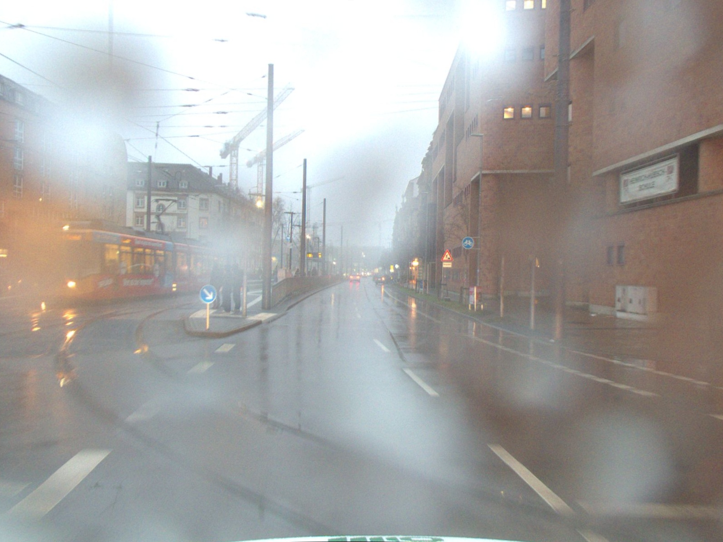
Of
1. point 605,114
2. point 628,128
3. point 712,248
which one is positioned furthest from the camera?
point 605,114

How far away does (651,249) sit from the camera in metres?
29.8

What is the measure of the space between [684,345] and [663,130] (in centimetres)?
1229

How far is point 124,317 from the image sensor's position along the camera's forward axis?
16.9 m

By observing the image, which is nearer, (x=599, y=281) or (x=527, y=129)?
(x=599, y=281)

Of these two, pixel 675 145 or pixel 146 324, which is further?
pixel 675 145

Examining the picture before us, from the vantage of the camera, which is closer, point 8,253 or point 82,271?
point 82,271

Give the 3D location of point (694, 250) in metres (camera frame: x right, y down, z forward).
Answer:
(11.91, -0.68, 26.36)

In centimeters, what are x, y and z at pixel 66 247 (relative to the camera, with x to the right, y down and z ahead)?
(-1184, -89, 2904)

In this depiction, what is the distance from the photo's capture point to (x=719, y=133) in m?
24.8

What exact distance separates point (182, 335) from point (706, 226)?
728 inches

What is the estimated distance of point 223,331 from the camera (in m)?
17.4

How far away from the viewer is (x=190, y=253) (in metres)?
17.4

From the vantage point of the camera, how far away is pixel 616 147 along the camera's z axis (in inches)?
1325

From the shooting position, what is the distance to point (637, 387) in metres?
11.5

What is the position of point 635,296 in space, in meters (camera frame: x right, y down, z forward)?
(11.26, 1.00, 30.25)

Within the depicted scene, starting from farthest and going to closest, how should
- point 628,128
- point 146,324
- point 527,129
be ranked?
point 527,129
point 628,128
point 146,324

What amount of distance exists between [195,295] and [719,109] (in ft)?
61.1

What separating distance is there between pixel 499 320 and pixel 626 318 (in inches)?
213

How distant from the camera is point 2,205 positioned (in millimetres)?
72948

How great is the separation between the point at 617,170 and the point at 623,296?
589 centimetres

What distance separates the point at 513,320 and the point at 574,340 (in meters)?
9.57

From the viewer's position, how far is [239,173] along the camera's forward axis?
17517mm
